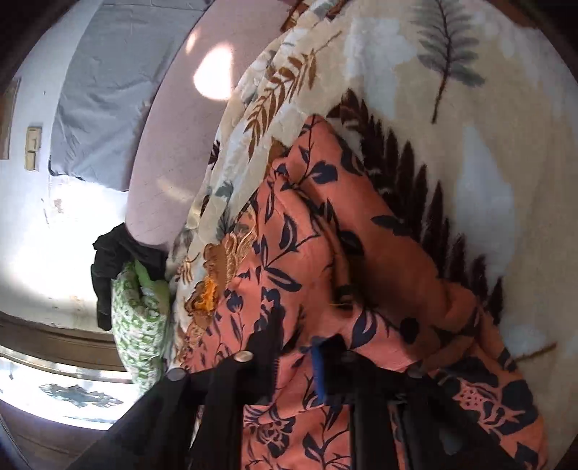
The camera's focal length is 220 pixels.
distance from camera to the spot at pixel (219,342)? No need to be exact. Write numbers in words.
Twenty-three centimetres
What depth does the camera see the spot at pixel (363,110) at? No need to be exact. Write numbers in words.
Thirteen centimetres
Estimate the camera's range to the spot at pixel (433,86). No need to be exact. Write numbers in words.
Nine centimetres
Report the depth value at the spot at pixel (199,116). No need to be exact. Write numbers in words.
Thirty-two centimetres
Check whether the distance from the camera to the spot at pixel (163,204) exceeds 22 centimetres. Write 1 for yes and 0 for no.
1
